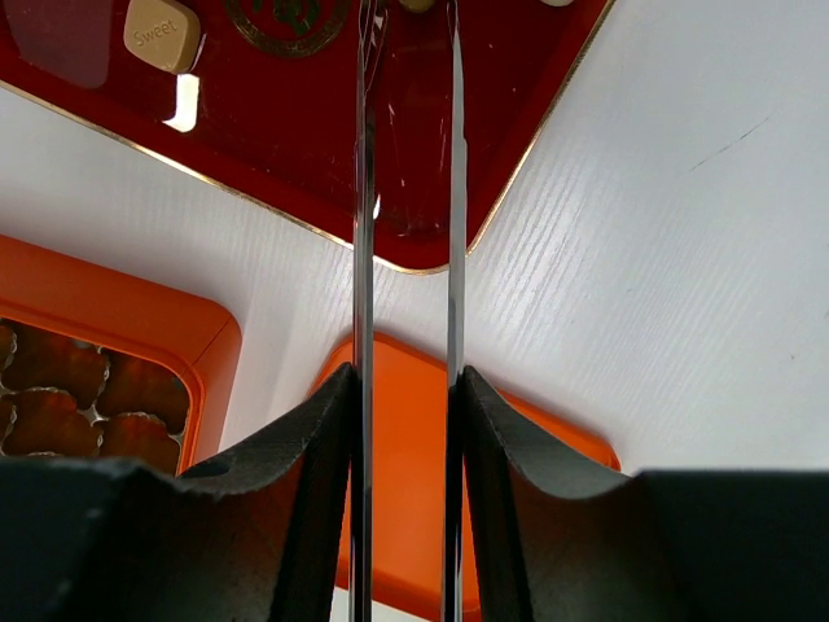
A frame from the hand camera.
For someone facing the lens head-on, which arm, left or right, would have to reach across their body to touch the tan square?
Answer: left
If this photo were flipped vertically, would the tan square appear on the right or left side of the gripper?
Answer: left
